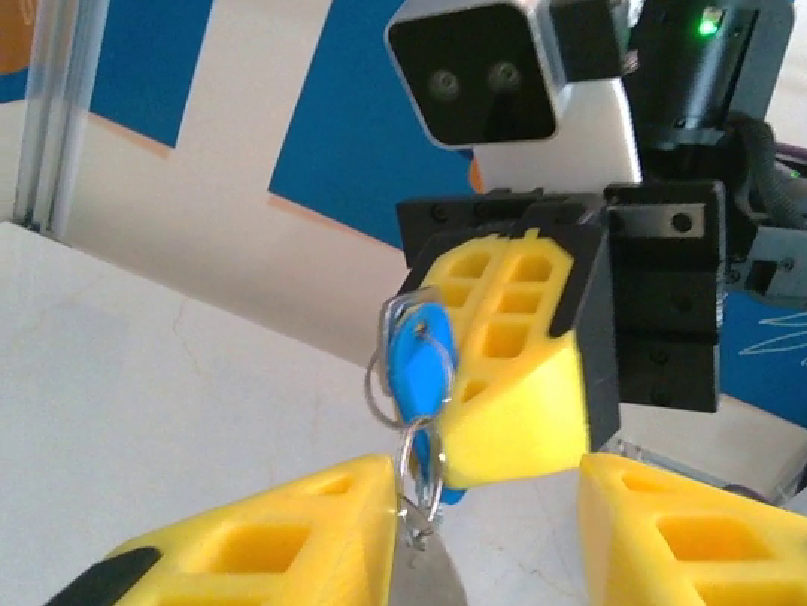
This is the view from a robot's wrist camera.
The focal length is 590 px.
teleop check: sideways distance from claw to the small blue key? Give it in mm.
left by 13
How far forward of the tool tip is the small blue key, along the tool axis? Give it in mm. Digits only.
24
